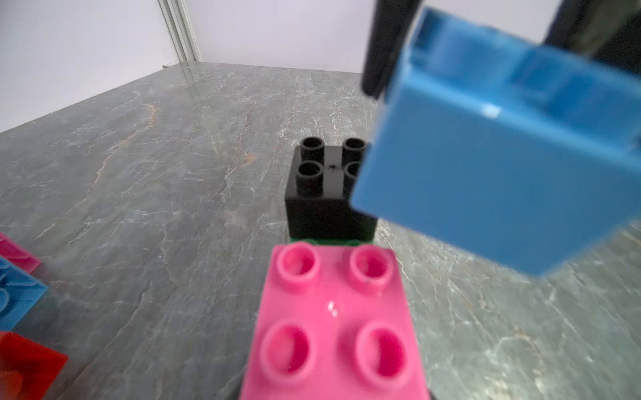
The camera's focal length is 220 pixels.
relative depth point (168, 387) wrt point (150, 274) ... -4 cm
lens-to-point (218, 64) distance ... 46 cm
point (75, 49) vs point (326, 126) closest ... point (326, 126)
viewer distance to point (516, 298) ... 13 cm
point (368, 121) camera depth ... 28 cm
